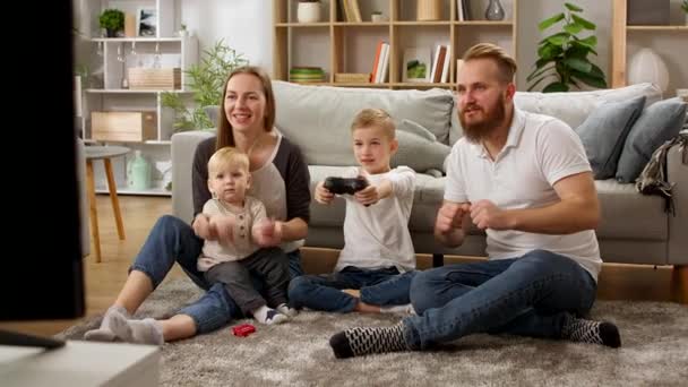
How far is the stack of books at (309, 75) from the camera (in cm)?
621.1
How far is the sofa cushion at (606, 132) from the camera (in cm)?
336.7
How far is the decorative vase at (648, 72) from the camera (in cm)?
553.5
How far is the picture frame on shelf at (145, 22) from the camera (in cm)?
656.6
